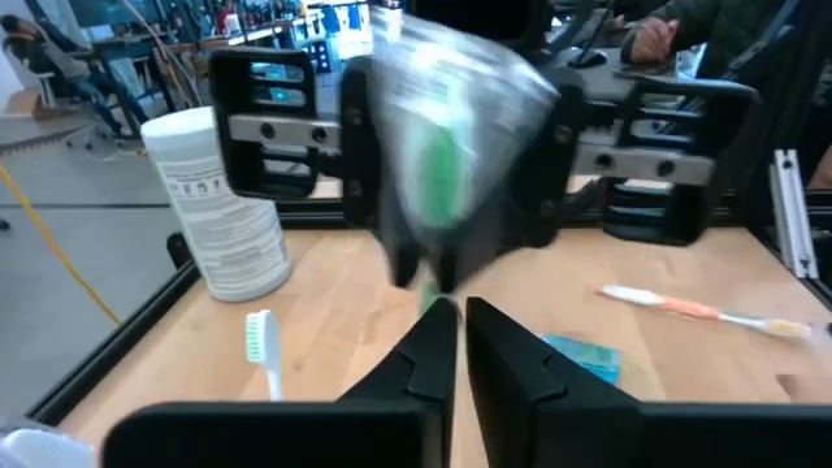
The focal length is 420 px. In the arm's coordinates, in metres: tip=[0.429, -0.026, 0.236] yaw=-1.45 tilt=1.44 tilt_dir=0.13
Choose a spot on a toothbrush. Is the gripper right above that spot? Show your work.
Toothbrush: at (261, 324)
Spot straight below the gripper: (458, 311)
Error right in the picture ≈ -0.102 m
Error up in the picture ≈ 0.089 m (measured parallel to the ground, though from here the point appears below the landing spot)
Picture right, in the arm's axes = (cos(yaw), sin(yaw)) = (cos(-1.45), sin(-1.45)) = (0.121, -0.993)
Picture up, in the arm's axes = (-sin(yaw), cos(yaw)) = (0.993, 0.121)
Move = error right × picture right + error up × picture up = -0.102 × (0.121, -0.993) + 0.089 × (0.993, 0.121) = (0.076, 0.112) m
Target = tip + move = (0.429, -0.026) + (0.076, 0.112) = (0.505, 0.086) m
Length of the move = √(0.076² + 0.112²) = 0.135 m
Lined up (within 0.02 m)? 0.135 ≥ 0.02, so no
